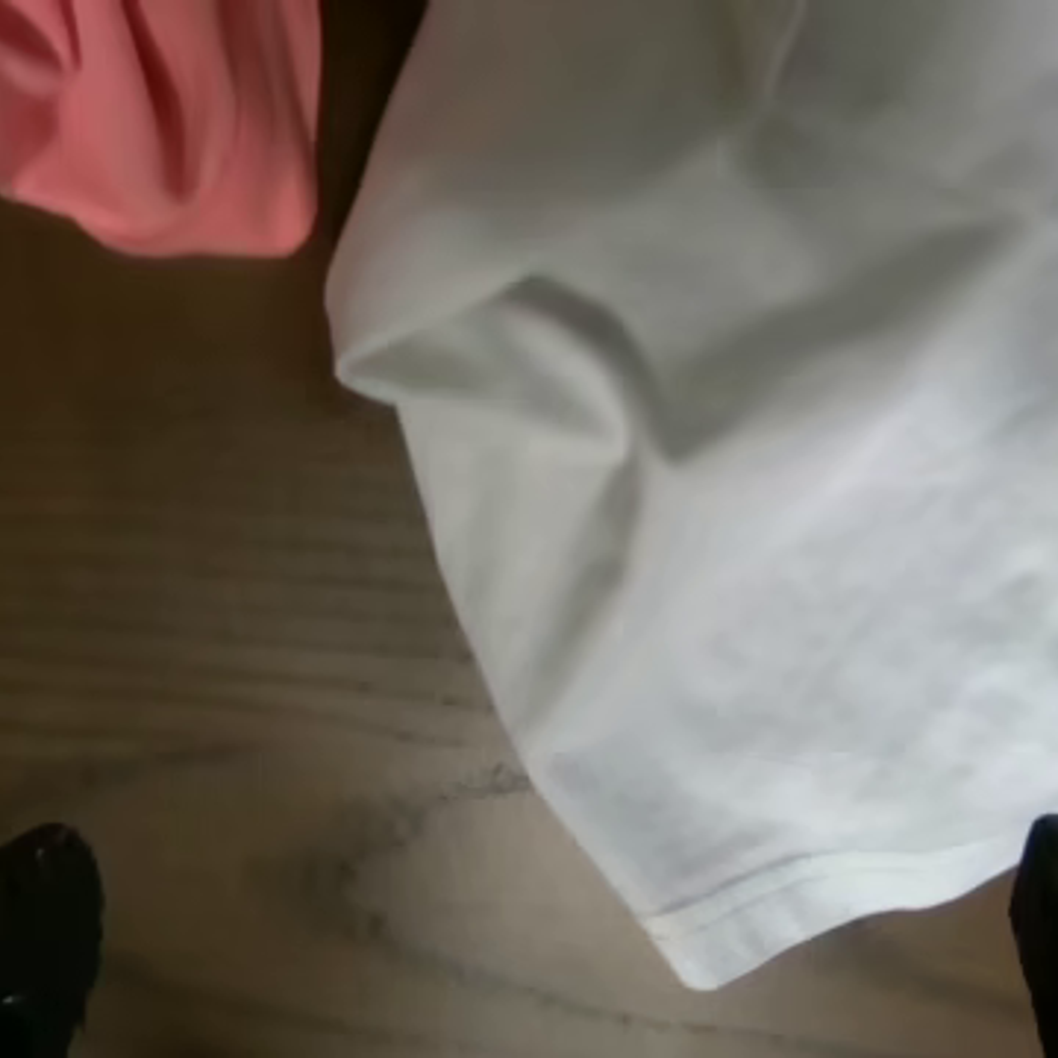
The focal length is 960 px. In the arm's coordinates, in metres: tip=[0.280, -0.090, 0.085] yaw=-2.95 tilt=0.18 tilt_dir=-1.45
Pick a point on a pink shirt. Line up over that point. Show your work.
Pink shirt: pixel (33, 104)
Going straight down, the gripper lands at: (526, 571)
Error right in the image ~ -0.074 m
Error up in the image ~ 0.081 m
Image right, in the arm's axes = (cos(yaw), sin(yaw)) = (cos(-2.95), sin(-2.95)) = (-0.982, -0.190)
Image up, in the arm's axes = (-sin(yaw), cos(yaw)) = (0.190, -0.982)
Move = error right * image right + error up * image up = -0.074 * (-0.982, -0.190) + 0.081 * (0.190, -0.982) = (0.088, -0.065) m
New position = tip + move = (0.280, -0.090) + (0.088, -0.065) = (0.368, -0.155) m
Length of the move = sqrt(0.088**2 + (-0.065)**2) = 0.109 m
Lined up before the move (within 0.02 m)? 0.109 >= 0.02, so no
